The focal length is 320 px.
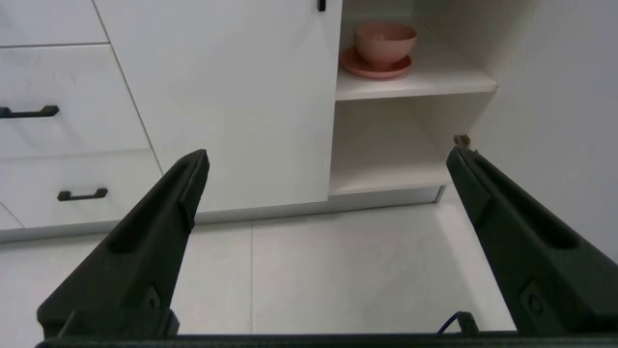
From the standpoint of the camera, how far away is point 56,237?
2.742 feet

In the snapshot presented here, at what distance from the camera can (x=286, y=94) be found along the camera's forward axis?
60.5 centimetres

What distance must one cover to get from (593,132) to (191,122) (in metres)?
0.696

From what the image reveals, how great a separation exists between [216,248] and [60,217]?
365mm

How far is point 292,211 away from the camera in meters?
0.890

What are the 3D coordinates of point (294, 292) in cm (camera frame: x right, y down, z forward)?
(-3.4, 26.9, 74.2)

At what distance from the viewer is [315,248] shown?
32.51 inches

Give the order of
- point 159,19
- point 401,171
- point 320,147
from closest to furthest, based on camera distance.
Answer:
point 159,19, point 320,147, point 401,171

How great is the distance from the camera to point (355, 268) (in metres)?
0.791

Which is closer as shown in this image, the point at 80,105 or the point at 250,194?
the point at 80,105

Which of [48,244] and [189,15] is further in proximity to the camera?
[48,244]

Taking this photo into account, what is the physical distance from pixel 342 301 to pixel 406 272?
0.590 feet

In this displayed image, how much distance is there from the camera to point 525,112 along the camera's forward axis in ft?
2.055

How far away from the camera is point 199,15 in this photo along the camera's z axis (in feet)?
1.639

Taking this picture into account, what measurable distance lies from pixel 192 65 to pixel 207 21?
0.078 metres

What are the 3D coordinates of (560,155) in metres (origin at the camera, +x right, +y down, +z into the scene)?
(0.452, -0.040, 0.573)

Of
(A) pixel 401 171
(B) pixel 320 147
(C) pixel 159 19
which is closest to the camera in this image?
(C) pixel 159 19

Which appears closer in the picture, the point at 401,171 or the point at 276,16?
the point at 276,16

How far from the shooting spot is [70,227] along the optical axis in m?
0.815

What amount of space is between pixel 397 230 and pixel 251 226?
399 millimetres

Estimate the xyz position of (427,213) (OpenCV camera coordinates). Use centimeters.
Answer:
(33.8, 10.3, 91.3)

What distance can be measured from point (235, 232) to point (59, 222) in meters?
0.409

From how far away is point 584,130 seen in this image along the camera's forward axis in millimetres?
527
